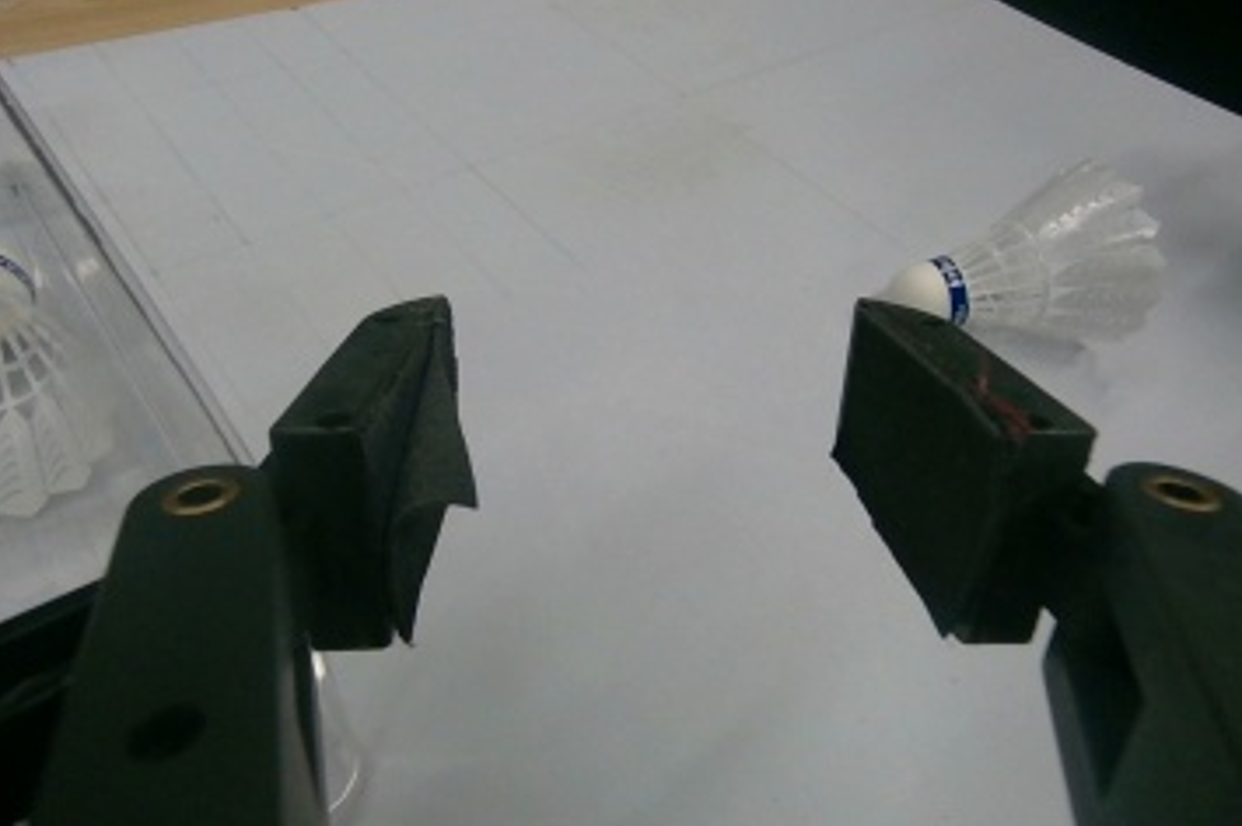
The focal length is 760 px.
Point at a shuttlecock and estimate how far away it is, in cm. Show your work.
Pixel: (1040, 253)
Edge pixels: (996, 225), (1070, 344)
Size in the image = √((1070 − 996)² + (344 − 225)²) = 140 px
Physical size ≈ 5.1 cm
Distance from the camera = focal length × physical size ÷ size in the image = 760 × 5.1 ÷ 140 = 27.7 cm
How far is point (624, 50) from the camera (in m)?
0.384
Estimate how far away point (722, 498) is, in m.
0.217
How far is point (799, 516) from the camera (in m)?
0.217
